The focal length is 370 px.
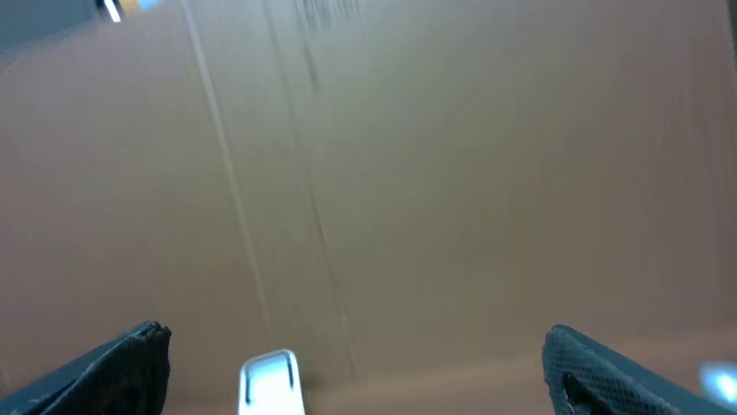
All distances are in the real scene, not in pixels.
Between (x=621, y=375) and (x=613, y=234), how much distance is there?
0.61 meters

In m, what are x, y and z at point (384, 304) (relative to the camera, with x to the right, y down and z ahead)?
(0.032, 0.171, 0.645)

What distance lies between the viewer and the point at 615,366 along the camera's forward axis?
71 millimetres

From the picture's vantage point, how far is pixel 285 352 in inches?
26.42

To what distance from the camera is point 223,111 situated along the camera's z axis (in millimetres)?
660

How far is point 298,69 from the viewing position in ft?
2.07

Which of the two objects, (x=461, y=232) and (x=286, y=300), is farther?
(x=286, y=300)

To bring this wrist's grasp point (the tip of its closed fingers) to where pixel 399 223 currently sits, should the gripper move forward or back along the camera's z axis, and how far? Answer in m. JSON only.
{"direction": "forward", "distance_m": 0.536}

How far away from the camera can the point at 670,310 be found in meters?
0.57

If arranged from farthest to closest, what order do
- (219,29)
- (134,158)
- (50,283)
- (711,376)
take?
(50,283) → (134,158) → (219,29) → (711,376)

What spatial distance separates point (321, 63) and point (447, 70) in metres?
0.21

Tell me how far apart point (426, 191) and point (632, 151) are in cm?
31.5

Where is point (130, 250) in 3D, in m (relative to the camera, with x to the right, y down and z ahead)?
(-0.454, 0.087, 0.718)

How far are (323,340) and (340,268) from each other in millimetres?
137

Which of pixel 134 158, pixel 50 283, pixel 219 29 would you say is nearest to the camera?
pixel 219 29

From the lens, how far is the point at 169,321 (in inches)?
28.20

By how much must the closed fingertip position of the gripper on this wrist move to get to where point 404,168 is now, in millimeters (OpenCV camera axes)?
(66, -96, 527)

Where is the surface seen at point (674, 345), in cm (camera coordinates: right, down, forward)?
(47.9, 21.6, 57.4)

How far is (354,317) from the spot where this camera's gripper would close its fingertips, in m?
0.58

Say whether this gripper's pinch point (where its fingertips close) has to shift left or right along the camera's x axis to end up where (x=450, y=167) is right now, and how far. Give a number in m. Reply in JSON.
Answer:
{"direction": "right", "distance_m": 0.140}

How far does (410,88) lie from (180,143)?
1.395 ft

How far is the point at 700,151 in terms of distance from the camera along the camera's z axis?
1.790 ft

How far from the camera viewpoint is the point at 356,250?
25.45 inches

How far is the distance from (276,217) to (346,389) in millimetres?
330

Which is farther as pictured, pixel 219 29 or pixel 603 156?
pixel 219 29

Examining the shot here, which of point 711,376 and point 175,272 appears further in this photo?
point 175,272

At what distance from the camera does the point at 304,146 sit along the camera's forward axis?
2.117 ft
